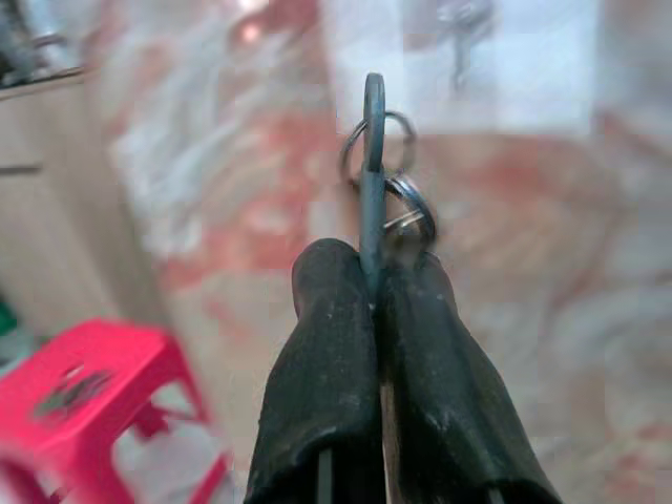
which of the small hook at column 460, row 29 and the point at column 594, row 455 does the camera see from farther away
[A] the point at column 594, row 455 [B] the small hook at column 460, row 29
A
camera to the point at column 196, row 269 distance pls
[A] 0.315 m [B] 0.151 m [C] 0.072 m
A
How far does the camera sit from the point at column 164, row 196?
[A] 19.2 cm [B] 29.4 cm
B
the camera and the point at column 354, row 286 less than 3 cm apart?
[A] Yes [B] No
B
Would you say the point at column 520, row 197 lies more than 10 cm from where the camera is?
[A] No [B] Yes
B
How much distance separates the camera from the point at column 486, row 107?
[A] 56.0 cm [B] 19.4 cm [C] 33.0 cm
B
